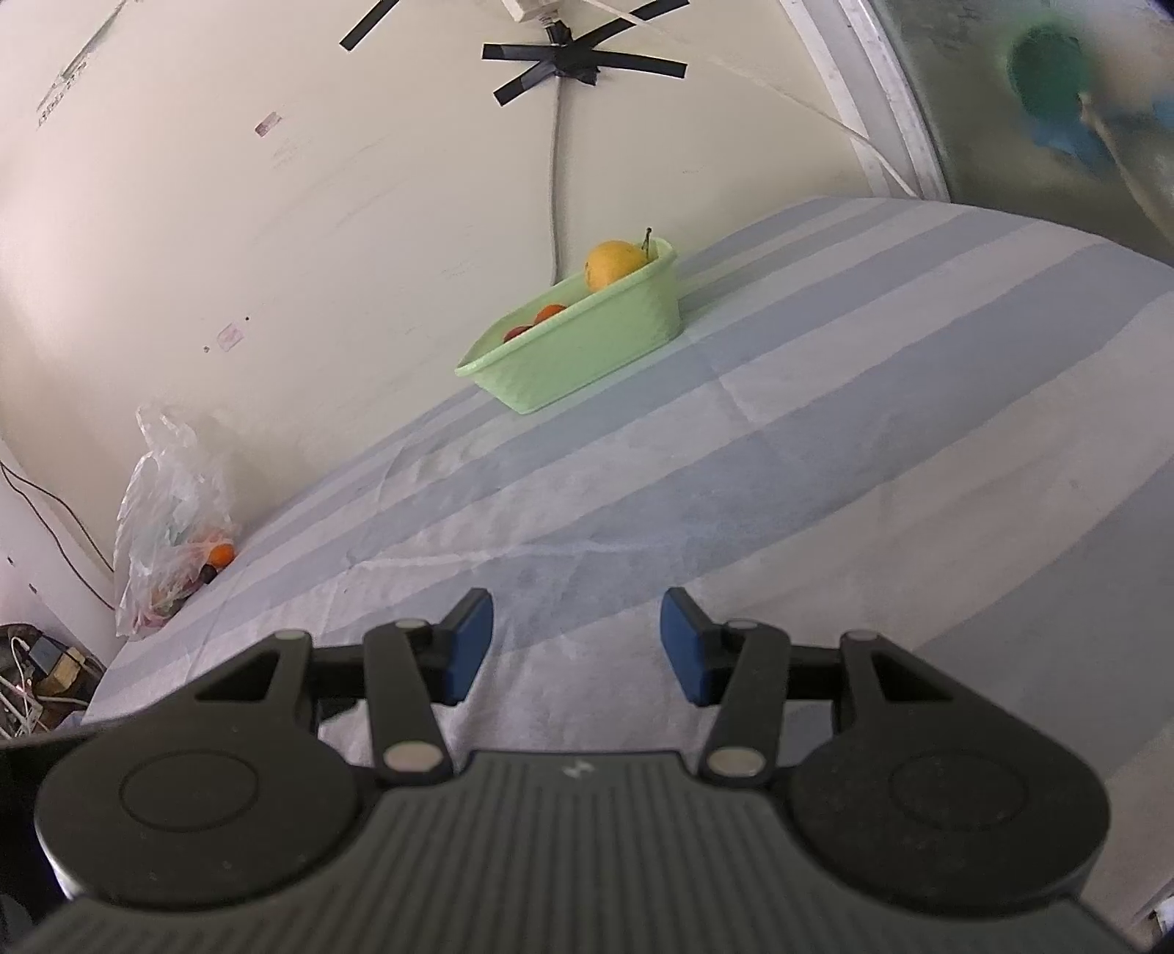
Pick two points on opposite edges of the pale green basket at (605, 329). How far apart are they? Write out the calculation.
True span ≈ 14.9 cm
Opposite edges: (478, 385), (674, 279)
Span in pixels = √((674 - 478)² + (385 - 279)²) = 223 px
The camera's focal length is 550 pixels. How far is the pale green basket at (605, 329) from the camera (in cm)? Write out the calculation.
Depth = focal length · true span / span in pixels = 550 · 14.9 / 223 = 36.7 cm
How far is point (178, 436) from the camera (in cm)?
58.6
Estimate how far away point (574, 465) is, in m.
0.283
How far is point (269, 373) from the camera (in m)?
0.578
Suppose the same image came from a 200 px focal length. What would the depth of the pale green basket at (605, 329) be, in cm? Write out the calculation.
Depth = focal length · true span / span in pixels = 200 · 14.9 / 223 = 13.4 cm
